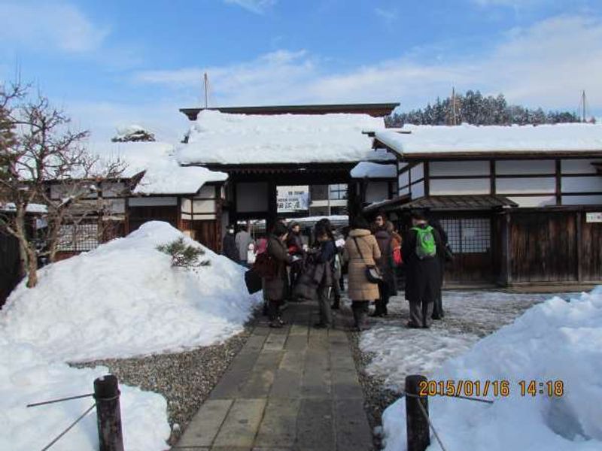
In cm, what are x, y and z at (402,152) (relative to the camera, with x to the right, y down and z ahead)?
(253, -180, 1250)

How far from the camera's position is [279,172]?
19.9 meters

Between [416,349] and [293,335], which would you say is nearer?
[416,349]

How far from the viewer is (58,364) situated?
205 inches

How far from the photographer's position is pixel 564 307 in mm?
3891

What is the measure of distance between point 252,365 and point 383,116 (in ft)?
72.5

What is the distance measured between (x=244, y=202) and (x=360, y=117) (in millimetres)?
7391

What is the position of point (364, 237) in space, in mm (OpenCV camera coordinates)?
(909, 178, 7203)

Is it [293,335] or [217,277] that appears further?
[217,277]

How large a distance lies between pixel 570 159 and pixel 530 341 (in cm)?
1091

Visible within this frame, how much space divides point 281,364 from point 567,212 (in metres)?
9.41

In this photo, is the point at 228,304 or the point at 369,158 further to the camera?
the point at 369,158

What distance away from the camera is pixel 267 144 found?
67.5ft

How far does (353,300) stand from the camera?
7.31 meters

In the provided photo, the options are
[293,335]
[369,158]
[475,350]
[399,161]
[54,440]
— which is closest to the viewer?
[54,440]

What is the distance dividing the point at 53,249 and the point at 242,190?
13245 mm

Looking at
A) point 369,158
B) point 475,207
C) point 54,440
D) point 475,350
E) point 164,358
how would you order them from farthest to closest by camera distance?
point 369,158 > point 475,207 > point 164,358 > point 475,350 > point 54,440

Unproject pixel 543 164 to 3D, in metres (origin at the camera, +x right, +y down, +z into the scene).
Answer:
(6.20, -1.55, 12.88)

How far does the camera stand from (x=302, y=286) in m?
7.47

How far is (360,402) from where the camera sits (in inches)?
180

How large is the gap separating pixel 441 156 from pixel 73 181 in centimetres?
833

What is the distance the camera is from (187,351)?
21.1 ft

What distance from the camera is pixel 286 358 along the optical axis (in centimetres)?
612
